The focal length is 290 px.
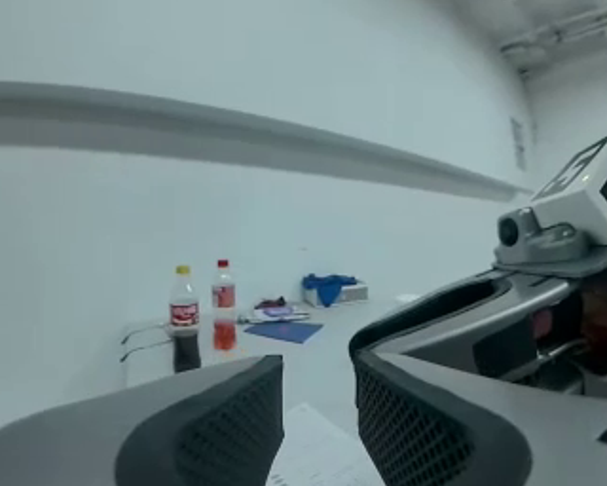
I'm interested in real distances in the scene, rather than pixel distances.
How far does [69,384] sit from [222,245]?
74.0cm

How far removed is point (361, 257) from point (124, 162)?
3.695ft

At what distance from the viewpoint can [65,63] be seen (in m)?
0.613

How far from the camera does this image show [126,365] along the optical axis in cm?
61.3

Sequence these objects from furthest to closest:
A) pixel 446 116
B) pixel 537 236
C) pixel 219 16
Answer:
pixel 446 116
pixel 219 16
pixel 537 236

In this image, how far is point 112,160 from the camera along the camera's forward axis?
84.0 centimetres

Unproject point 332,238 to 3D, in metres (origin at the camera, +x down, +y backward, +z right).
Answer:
(-0.021, -1.340, 0.138)

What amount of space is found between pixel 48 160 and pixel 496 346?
1.136 metres

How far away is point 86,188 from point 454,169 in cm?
200.3

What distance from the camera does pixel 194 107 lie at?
2.836ft

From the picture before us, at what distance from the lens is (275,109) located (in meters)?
0.999

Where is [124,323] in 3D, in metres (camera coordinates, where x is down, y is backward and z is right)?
(0.284, -0.882, -0.606)

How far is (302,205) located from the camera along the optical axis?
124.7 centimetres

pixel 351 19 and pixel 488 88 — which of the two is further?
pixel 488 88

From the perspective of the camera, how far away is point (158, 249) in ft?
3.081

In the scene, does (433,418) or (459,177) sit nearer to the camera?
(433,418)

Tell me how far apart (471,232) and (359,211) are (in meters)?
1.241

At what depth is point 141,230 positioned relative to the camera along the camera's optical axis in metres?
0.905

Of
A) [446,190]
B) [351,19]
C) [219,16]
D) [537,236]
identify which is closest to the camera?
[537,236]

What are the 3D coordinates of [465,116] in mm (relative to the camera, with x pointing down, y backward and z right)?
(-886, -1764, 1165)

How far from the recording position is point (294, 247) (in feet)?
4.046

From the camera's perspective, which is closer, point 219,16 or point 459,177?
point 219,16

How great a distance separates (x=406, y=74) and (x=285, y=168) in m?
0.936
